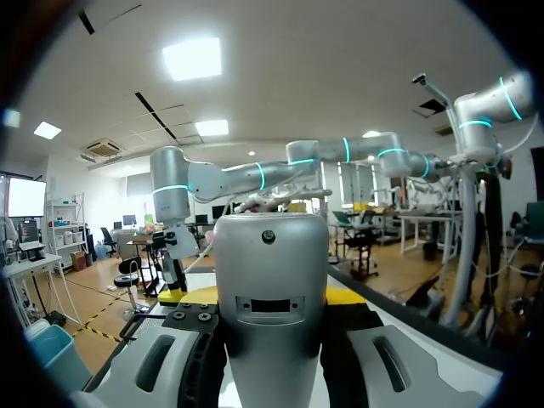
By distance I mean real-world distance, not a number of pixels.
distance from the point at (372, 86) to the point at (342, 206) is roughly 3.44 meters
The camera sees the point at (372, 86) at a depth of 1.81 meters.
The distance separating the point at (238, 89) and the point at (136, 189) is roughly 4.22 meters.
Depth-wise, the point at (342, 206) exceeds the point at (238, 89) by 2.79 meters.
